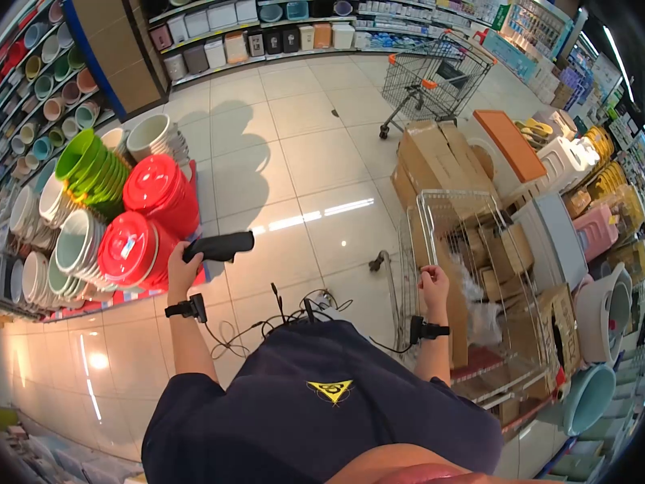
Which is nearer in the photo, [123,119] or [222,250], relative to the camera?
[222,250]

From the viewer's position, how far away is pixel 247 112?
201.0 cm

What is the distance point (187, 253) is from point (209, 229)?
114.0cm

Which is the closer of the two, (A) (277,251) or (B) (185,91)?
(A) (277,251)

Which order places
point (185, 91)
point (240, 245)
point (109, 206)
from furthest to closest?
1. point (185, 91)
2. point (109, 206)
3. point (240, 245)

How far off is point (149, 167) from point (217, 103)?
1.556m

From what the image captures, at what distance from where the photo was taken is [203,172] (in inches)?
68.60

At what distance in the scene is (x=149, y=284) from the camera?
0.924 meters

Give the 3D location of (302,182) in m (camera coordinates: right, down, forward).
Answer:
(-0.159, -0.472, 1.934)

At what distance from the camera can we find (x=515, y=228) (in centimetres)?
124.3

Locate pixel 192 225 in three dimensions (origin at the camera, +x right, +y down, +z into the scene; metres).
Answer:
(-0.742, -0.090, 1.281)

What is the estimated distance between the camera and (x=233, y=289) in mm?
1453

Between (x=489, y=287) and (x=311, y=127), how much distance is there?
1.766 meters

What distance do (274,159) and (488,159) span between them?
1.575 meters

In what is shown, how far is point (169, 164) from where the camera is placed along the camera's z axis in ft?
3.308

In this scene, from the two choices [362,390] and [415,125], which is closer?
[362,390]

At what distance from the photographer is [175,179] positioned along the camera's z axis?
102.8 cm

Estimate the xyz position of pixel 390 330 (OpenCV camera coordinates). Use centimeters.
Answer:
(38.8, 50.7, 131.4)

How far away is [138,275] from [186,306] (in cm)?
61.3

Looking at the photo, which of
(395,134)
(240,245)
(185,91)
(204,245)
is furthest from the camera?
(185,91)

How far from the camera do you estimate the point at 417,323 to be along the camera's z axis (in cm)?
55.1

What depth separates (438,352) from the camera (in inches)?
18.75

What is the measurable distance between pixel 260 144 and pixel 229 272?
1.074 metres
